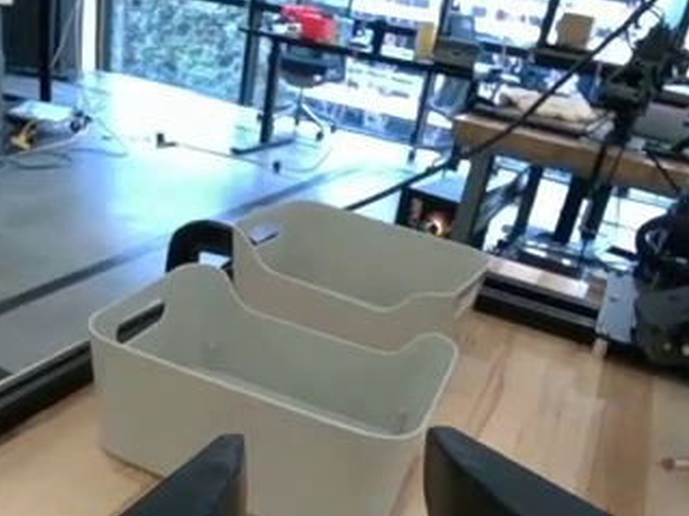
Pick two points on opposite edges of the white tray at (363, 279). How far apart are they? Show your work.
Physical size ~ 18.2 cm
Edge pixels: (235, 240), (464, 310)
Size in the image = sqrt((464 - 235)**2 + (310 - 240)**2) = 239 px
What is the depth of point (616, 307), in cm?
70.1
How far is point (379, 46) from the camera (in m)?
3.771
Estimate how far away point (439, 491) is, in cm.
9.8
